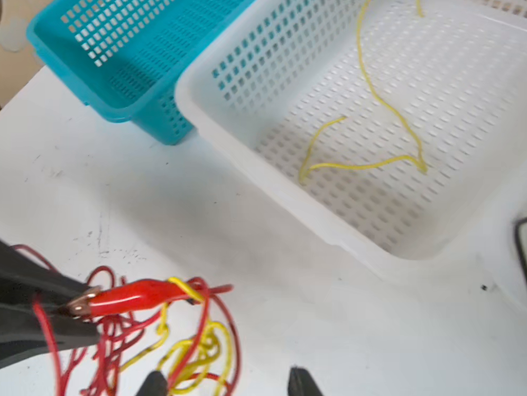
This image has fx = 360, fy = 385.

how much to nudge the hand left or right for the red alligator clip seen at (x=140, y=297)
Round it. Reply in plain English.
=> My estimate is 4 cm left.
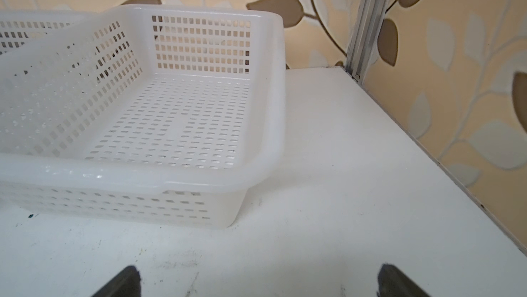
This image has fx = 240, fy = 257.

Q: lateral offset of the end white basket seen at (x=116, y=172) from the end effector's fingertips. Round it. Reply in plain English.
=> It's 7 cm left.
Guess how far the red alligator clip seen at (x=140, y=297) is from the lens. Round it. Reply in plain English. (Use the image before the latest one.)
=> 16 cm from the camera.
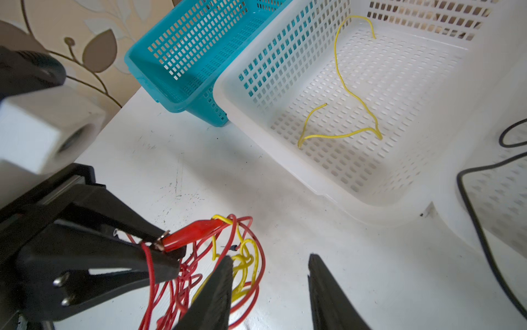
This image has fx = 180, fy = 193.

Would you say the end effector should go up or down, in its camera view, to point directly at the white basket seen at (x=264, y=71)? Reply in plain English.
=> Camera frame says up.
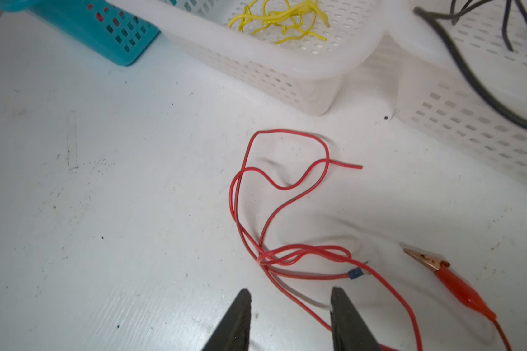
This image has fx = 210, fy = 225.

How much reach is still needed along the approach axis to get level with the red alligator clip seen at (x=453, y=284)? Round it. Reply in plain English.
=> That'd be 4 cm.
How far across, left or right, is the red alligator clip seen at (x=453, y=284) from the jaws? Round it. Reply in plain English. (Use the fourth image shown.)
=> Probably 12 cm right.
